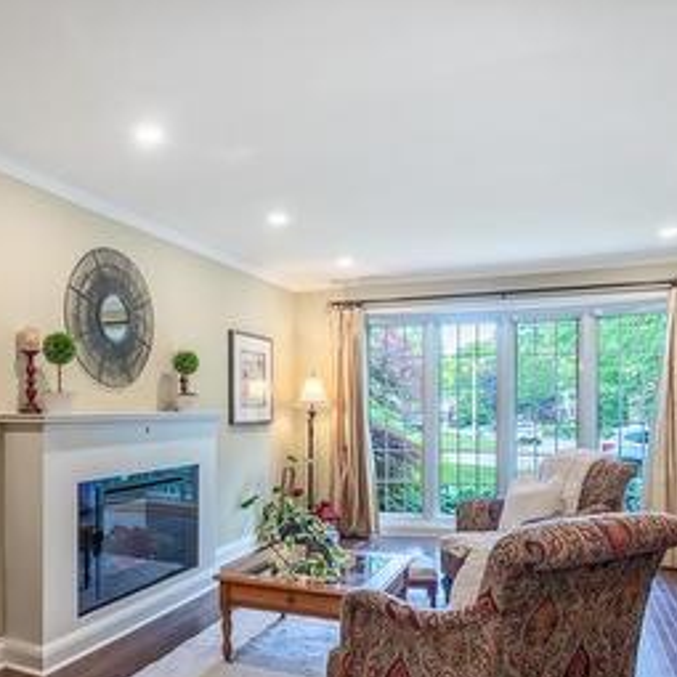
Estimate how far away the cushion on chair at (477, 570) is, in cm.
220.9
